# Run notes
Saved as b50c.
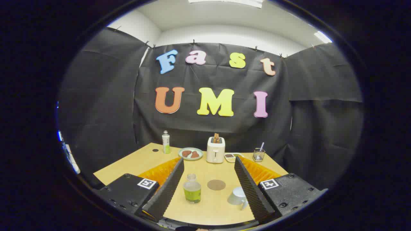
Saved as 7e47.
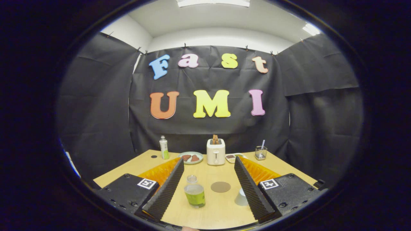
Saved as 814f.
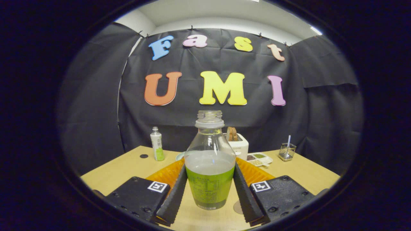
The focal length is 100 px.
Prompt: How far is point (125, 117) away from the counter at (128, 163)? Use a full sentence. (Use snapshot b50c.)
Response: Measured in 3D, the distance from point (125, 117) to the counter at (128, 163) is 63.3 cm.

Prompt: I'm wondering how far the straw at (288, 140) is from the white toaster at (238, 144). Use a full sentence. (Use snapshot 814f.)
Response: The vector from the white toaster at (238, 144) to the straw at (288, 140) has a length of 35.6 cm.

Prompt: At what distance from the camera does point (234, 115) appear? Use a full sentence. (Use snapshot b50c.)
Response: Point (234, 115) is at a depth of 95.4 cm.

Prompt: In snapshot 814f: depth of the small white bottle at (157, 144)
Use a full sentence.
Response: Measured from the camera, the small white bottle at (157, 144) is 47.6 cm away.

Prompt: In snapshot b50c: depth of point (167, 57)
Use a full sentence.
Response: The camera is separated from point (167, 57) by 99.7 cm.

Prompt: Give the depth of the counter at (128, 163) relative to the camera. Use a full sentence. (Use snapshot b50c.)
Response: The camera sees the counter at (128, 163) at a depth of 45.1 cm.

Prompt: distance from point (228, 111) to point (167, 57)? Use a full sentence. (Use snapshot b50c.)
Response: As the crow flies, point (228, 111) to point (167, 57) is 104.4 cm.

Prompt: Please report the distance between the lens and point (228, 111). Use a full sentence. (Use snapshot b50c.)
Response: Point (228, 111) has a depth from the camera of 96.1 cm.

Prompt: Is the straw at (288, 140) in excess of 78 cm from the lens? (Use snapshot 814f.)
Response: no

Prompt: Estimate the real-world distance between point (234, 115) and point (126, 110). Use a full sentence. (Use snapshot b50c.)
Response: Point (234, 115) and point (126, 110) sit about 114.4 cm from each other.

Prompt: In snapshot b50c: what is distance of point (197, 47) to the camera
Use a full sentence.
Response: Looking through the camera, point (197, 47) is about 97.0 cm away.

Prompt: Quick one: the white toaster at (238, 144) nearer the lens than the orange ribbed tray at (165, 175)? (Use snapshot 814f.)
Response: no

